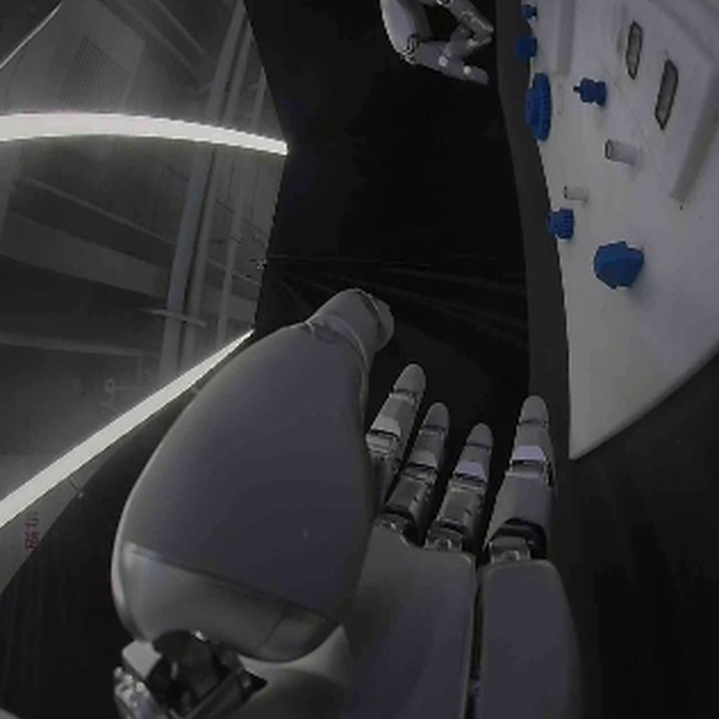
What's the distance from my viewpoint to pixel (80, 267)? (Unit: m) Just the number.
1.50

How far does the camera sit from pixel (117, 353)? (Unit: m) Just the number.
1.84

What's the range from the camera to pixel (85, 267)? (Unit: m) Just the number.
1.54

